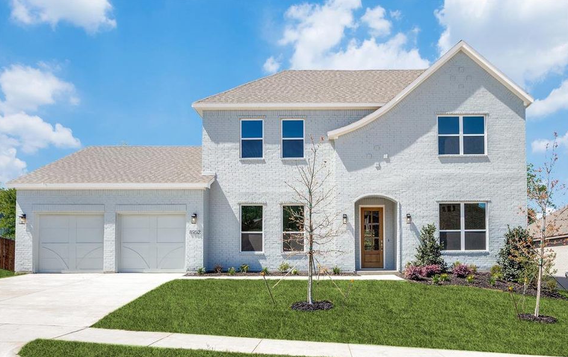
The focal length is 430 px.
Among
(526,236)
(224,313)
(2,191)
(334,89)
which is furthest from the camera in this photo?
(2,191)

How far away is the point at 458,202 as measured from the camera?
665 inches

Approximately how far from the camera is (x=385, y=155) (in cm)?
1690

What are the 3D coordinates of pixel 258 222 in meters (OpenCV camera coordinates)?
(-1.04, 1.77, 17.64)

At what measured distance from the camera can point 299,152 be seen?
17814 millimetres

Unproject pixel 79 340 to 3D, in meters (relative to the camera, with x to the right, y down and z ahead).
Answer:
(-3.85, 3.06, 8.20)

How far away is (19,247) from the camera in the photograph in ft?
55.6

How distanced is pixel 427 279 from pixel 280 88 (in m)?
9.85

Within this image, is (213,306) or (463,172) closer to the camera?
(213,306)

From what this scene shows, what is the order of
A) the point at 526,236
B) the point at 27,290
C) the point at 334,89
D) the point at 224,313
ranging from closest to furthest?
1. the point at 224,313
2. the point at 27,290
3. the point at 526,236
4. the point at 334,89

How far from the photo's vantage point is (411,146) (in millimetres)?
16936

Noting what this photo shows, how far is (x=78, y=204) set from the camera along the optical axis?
17.1m

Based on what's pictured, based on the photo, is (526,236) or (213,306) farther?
(526,236)

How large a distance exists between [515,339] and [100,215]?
1479 cm

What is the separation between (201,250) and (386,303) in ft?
26.1

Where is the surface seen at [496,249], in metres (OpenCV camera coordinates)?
(8.12, 2.73, 16.63)

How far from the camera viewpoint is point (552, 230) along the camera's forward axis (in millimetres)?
10705

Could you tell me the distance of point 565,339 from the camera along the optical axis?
28.6 feet

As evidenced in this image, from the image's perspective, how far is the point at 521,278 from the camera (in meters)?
14.3

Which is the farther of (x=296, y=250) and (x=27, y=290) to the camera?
(x=296, y=250)

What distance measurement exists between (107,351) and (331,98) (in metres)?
13.2

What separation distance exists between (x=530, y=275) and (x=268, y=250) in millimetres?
9300

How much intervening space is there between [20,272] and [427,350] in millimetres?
15699
